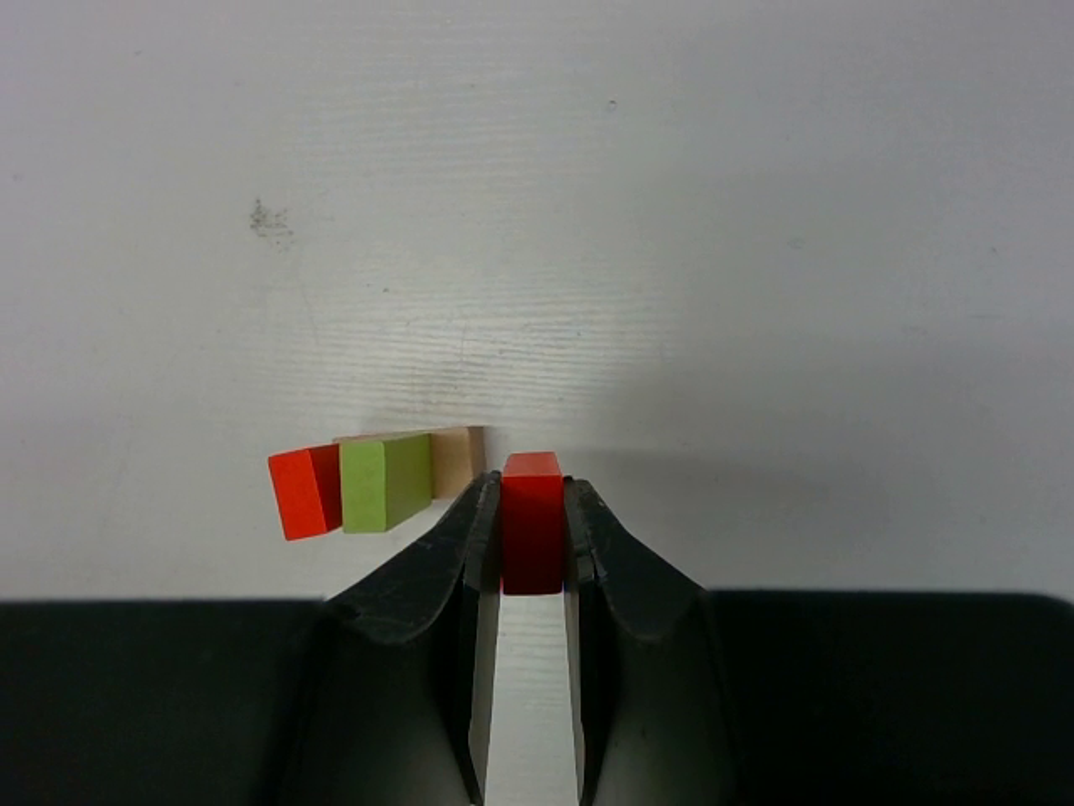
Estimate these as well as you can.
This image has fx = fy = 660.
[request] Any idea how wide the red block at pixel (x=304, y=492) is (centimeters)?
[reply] The red block at pixel (x=304, y=492) measures 1.8 cm across.
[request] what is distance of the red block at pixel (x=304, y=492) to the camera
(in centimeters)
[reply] The depth at the red block at pixel (x=304, y=492) is 18.2 cm.
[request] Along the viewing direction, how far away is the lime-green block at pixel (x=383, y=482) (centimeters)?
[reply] From where the picture was taken, the lime-green block at pixel (x=383, y=482) is about 17.9 cm away.
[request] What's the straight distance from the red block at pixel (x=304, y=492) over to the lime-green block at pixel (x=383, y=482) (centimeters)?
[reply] A straight line from the red block at pixel (x=304, y=492) to the lime-green block at pixel (x=383, y=482) would be 2.3 cm long.
